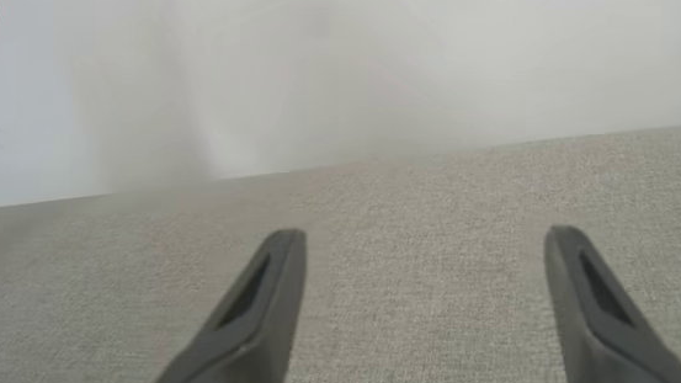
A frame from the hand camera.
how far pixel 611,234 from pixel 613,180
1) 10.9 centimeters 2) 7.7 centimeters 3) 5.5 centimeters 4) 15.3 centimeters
3
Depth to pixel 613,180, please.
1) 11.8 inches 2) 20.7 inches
1
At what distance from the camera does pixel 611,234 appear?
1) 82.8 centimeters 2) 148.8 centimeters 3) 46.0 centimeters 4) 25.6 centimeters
4
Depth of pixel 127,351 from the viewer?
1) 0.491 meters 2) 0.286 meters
2
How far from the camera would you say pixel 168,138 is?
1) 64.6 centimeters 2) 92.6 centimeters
1
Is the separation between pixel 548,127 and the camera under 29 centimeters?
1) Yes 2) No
2
